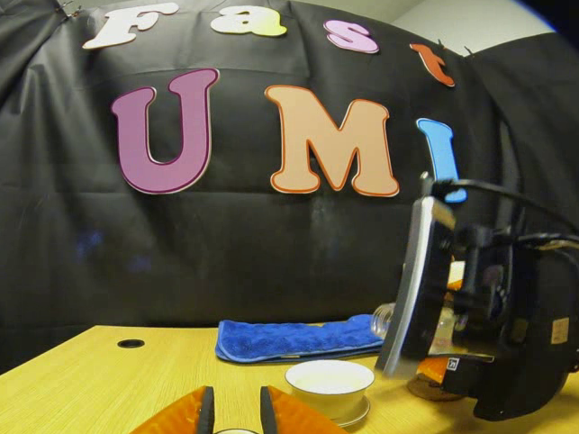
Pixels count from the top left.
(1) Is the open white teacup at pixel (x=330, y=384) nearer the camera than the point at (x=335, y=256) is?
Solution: yes
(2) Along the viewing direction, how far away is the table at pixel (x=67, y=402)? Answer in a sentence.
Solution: The distance from the camera to the table at pixel (x=67, y=402) is 18.1 cm.
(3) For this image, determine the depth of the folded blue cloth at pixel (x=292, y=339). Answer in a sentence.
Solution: By my estimate, the folded blue cloth at pixel (x=292, y=339) is 40.7 cm from the camera.
